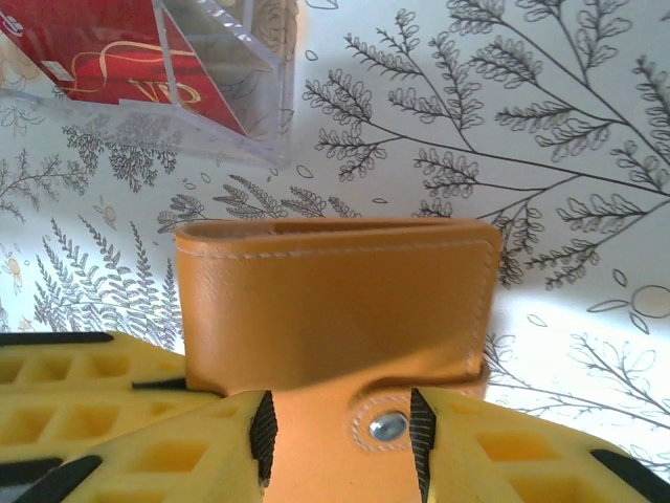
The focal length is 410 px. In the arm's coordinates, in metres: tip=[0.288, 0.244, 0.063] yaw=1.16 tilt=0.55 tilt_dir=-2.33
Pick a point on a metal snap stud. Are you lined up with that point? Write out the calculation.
Metal snap stud: at (387, 425)
Spot straight below the gripper: (363, 384)
Gap right in the picture ≈ 0.004 m
Gap up in the picture ≈ -0.016 m
Picture right, in the arm's axes = (cos(yaw), sin(yaw)) = (cos(1.16), sin(1.16)) = (0.399, 0.917)
Picture up, in the arm's axes = (-sin(yaw), cos(yaw)) = (-0.917, 0.399)
Move = gap right · picture right + gap up · picture up = 0.004 · (0.399, 0.917) + (-0.016) · (-0.917, 0.399) = (0.016, -0.003) m
New position = tip + move = (0.288, 0.244) + (0.016, -0.003) = (0.304, 0.241) m
Distance to move = √(0.016² + (-0.003)²) = 0.016 m
Lined up (within 0.02 m)? 0.016 < 0.02, so yes
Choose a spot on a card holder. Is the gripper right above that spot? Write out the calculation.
Card holder: at (335, 304)
Spot straight below the gripper: (363, 384)
Gap right in the picture ≈ -0.005 m
Gap up in the picture ≈ 0.022 m
Picture right, in the arm's axes = (cos(yaw), sin(yaw)) = (cos(1.16), sin(1.16)) = (0.399, 0.917)
Picture up, in the arm's axes = (-sin(yaw), cos(yaw)) = (-0.917, 0.399)
Move = gap right · picture right + gap up · picture up = -0.005 · (0.399, 0.917) + 0.022 · (-0.917, 0.399) = (-0.022, 0.004) m
New position = tip + move = (0.288, 0.244) + (-0.022, 0.004) = (0.266, 0.248) m
Distance to move = √((-0.022)² + 0.004²) = 0.022 m
Lined up (within 0.02 m)? 0.022 ≥ 0.02, so no
